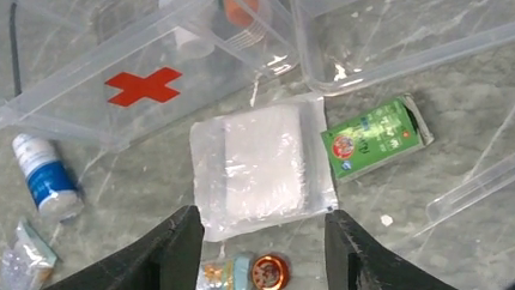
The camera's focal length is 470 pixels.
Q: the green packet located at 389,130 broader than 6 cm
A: no
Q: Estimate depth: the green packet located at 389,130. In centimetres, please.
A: roughly 28.7 cm
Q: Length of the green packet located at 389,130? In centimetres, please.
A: roughly 6.2 cm
